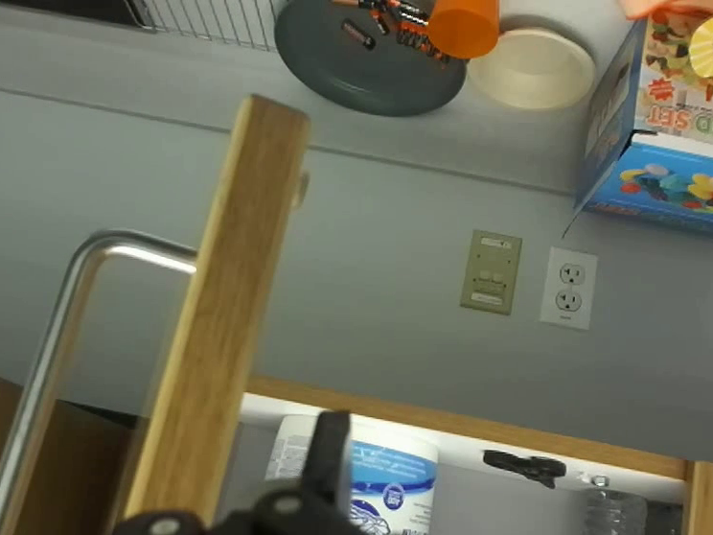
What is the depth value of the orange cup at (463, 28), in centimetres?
77.7
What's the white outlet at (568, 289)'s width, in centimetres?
7.3
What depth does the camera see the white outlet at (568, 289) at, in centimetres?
99.1
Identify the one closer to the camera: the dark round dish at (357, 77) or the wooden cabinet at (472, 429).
wooden cabinet
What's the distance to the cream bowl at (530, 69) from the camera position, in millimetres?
922
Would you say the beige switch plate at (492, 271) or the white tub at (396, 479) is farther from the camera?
beige switch plate
